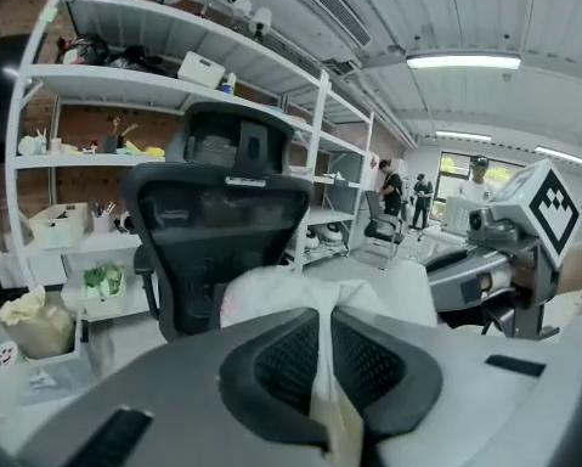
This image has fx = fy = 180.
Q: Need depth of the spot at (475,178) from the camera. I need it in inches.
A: I'd estimate 47.0 in.
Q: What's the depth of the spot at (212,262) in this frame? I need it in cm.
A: I'd say 55.5 cm.
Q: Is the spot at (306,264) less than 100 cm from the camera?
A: No.
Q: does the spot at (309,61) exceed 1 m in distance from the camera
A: Yes.
